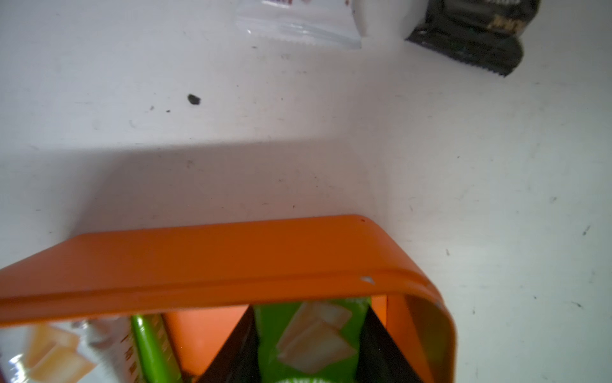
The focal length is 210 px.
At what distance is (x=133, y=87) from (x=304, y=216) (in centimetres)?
10.1

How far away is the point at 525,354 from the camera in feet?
0.480

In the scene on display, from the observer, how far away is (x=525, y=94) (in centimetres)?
11.2

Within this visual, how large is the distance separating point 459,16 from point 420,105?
0.116 ft

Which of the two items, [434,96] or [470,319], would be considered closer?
[434,96]

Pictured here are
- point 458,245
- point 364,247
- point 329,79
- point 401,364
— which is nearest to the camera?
point 401,364

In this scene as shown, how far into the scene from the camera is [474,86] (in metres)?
0.110

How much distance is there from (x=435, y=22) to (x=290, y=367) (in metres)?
0.139

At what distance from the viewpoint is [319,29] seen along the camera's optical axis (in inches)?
3.88

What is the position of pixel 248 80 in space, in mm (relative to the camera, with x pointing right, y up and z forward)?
(-27, 49, 102)

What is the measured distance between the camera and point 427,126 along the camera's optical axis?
112mm

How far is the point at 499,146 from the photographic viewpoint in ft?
0.382

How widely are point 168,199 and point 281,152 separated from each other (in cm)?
6.4

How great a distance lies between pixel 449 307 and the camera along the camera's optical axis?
13.5 centimetres

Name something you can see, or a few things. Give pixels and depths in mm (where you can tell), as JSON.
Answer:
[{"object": "green packet", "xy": [311, 337]}, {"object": "box", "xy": [232, 258], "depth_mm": 80}]

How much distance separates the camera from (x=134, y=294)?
0.065m

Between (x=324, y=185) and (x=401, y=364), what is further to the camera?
(x=324, y=185)

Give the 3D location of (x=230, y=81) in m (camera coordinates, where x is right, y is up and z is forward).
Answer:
(-0.036, 0.048, 0.102)
